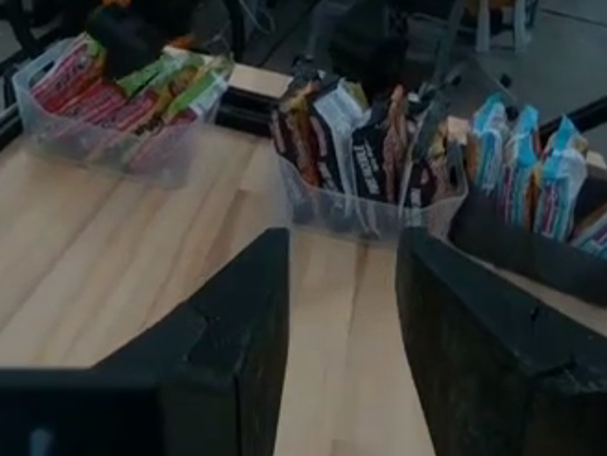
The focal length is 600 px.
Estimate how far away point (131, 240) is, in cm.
54.5
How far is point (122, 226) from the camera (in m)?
0.56
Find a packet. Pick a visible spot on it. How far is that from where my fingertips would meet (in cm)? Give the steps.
Where the fingertips would meet: at (352, 261), depth: about 11.0 cm
Packet: at (561, 170), depth: about 57.2 cm
Forward = object depth - fingertip depth = 57.2 - 11.0 = 46.2 cm
Right of the fingertips: about 24.4 cm
Down from the fingertips: about -0.6 cm
Straight-line distance = sqrt(forward^2 + right^2 + down^2) = sqrt(46.2^2 + 24.4^2 + (-0.6)^2) = 52.3 cm
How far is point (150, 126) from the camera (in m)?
0.59
